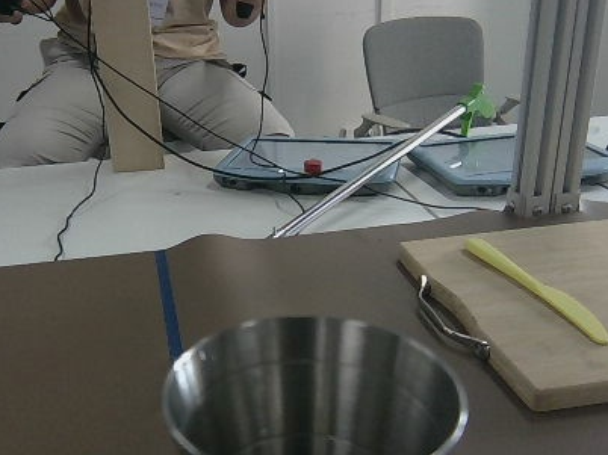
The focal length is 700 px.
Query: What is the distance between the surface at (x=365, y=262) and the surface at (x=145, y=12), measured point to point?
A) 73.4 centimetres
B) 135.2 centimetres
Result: A) 73.4 centimetres
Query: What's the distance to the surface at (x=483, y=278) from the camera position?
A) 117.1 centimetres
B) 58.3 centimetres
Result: B) 58.3 centimetres
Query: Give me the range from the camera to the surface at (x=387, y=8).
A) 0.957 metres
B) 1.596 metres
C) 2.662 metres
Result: C) 2.662 metres
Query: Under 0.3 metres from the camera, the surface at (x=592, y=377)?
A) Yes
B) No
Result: B) No
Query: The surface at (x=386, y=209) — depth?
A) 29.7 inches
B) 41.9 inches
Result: B) 41.9 inches
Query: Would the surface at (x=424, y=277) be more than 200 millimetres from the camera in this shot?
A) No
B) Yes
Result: B) Yes
